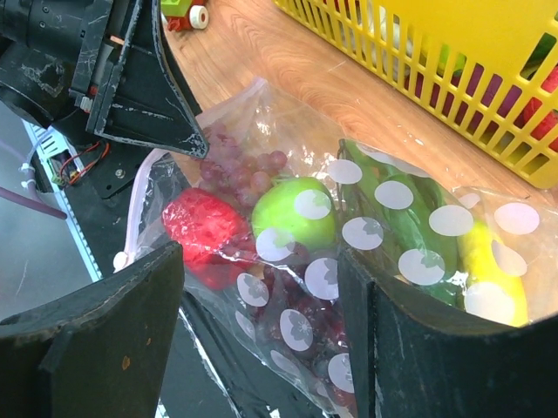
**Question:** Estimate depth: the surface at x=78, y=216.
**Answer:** 41.7 cm.

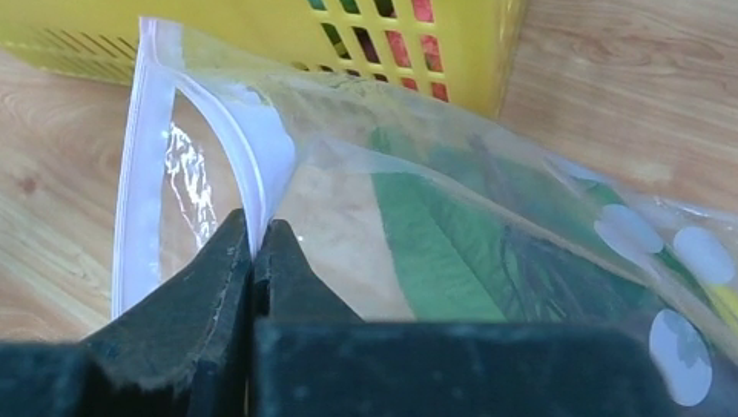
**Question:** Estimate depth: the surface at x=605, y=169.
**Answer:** 39.8 cm.

